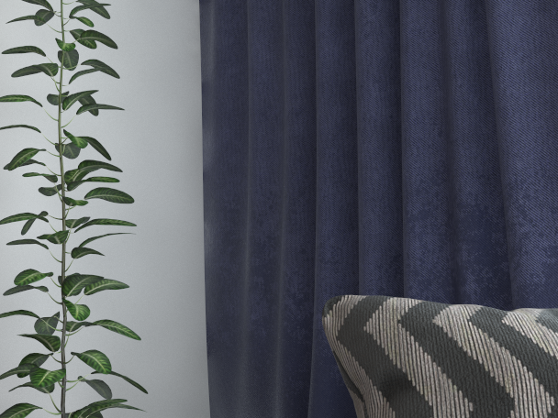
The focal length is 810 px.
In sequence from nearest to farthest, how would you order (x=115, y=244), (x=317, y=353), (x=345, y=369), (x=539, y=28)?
(x=345, y=369)
(x=539, y=28)
(x=317, y=353)
(x=115, y=244)

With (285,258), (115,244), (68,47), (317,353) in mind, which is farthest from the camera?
(115,244)

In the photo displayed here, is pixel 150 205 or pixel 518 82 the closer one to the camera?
pixel 518 82

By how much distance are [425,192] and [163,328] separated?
1231 millimetres

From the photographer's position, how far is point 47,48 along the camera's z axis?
2.73 metres

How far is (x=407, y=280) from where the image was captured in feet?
7.12

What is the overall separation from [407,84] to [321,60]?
0.37 m

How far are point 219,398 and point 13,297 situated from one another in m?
0.85

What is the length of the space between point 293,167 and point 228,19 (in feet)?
2.25

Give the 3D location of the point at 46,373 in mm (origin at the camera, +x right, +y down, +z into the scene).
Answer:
(-580, 409, 2025)

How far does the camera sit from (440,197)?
216 cm

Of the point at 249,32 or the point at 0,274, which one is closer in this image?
the point at 0,274

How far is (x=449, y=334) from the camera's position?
2.85 ft

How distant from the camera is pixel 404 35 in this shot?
85.7 inches

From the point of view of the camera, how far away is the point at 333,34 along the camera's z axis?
2.45 meters

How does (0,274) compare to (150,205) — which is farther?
(150,205)

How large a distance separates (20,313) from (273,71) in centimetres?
116

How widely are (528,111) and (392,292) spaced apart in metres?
0.66

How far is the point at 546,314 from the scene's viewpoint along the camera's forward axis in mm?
903

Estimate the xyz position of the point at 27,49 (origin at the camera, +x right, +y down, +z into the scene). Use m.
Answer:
(-0.70, -0.44, 2.19)

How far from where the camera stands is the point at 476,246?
2.06 meters

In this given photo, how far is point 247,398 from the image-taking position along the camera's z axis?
9.35 feet

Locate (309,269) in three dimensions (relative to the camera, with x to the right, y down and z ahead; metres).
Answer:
(0.10, 0.19, 2.61)
